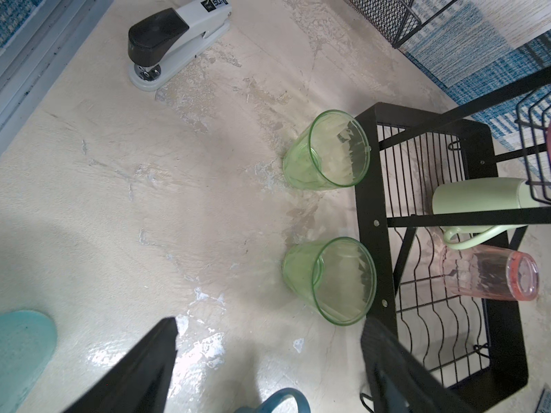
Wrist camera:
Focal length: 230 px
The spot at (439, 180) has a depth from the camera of 0.445 meters.
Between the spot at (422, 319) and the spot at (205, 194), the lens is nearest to the spot at (205, 194).
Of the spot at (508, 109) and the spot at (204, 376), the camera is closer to the spot at (204, 376).
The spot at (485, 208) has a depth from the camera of 0.346 meters.
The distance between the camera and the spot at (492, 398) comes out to 0.366 meters.
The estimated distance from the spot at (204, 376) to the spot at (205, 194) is 0.193 meters.
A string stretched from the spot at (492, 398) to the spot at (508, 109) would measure 0.532 meters.
